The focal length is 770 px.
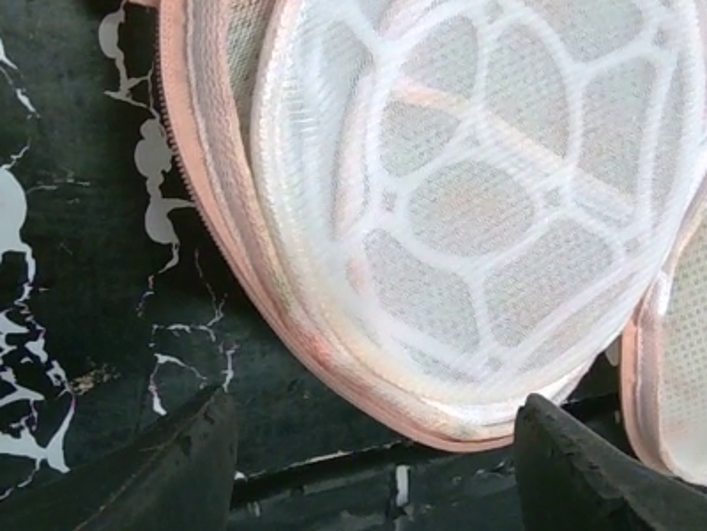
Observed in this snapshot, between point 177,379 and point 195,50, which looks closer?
point 195,50

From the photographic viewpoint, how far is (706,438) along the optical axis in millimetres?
287

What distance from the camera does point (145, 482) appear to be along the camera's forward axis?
0.317 ft

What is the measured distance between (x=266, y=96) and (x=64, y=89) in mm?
46

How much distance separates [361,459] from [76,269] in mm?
105

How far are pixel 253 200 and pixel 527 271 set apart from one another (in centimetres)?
9.6

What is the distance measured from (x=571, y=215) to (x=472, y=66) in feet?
0.181

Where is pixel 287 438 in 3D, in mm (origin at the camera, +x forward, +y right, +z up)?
(216, -19, -49)

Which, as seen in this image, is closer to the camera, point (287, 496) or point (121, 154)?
point (121, 154)

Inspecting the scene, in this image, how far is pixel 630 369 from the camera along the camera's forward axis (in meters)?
0.259

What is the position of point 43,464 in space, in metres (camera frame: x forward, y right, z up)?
(0.185, -0.075, -0.048)

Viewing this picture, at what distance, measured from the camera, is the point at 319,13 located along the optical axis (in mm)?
164

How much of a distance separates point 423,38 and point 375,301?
0.066 meters

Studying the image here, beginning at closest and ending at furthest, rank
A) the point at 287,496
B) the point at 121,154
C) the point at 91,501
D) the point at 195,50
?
1. the point at 91,501
2. the point at 195,50
3. the point at 121,154
4. the point at 287,496

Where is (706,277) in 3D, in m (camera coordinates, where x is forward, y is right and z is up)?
(0.261, 0.123, -0.004)

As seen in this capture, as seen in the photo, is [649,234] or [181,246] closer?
[181,246]

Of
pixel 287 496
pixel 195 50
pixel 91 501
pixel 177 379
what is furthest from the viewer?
pixel 287 496

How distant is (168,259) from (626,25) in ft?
0.461

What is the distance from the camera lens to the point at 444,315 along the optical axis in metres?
0.207

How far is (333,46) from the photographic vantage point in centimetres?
17.3

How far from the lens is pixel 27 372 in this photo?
0.583ft

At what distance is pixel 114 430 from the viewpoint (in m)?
0.191

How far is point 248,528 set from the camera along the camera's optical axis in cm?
22.2
